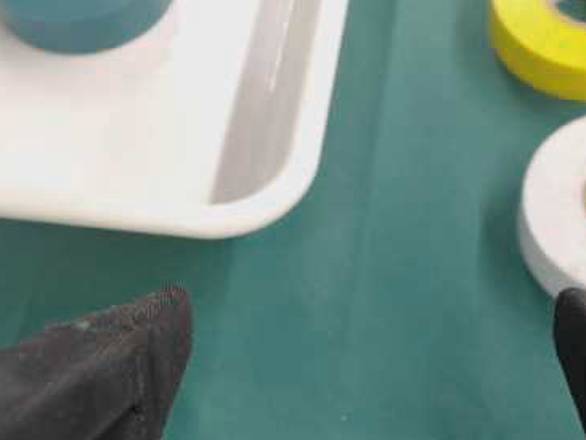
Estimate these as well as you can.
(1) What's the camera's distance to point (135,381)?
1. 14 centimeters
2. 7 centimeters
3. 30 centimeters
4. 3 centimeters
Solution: 1. 14 centimeters
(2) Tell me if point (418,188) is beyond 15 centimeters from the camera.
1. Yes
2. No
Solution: 1. Yes
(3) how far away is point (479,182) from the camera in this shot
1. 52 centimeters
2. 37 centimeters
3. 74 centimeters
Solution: 2. 37 centimeters
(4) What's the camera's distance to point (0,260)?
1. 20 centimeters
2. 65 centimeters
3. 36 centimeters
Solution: 3. 36 centimeters
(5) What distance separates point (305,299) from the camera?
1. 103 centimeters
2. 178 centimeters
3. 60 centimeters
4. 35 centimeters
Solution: 4. 35 centimeters
